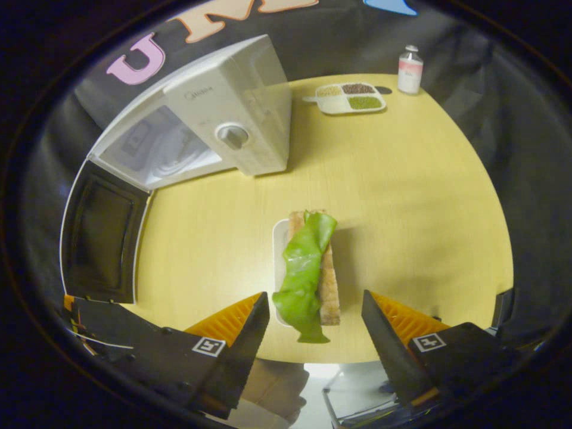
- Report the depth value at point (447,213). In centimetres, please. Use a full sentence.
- Seen from the camera, point (447,213) lies at a depth of 23.6 centimeters.
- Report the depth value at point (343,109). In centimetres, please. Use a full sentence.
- Seen from the camera, point (343,109) lies at a depth of 35.9 centimeters.
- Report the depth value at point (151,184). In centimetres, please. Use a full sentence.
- Seen from the camera, point (151,184) lies at a depth of 41.6 centimeters.
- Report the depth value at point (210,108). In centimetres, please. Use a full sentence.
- Seen from the camera, point (210,108) lies at a depth of 18.5 centimeters.
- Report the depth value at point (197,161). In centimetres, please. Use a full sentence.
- Seen from the camera, point (197,161) lies at a depth of 37.3 centimeters.
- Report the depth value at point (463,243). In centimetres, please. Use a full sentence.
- Seen from the camera, point (463,243) lies at a depth of 20.9 centimeters.
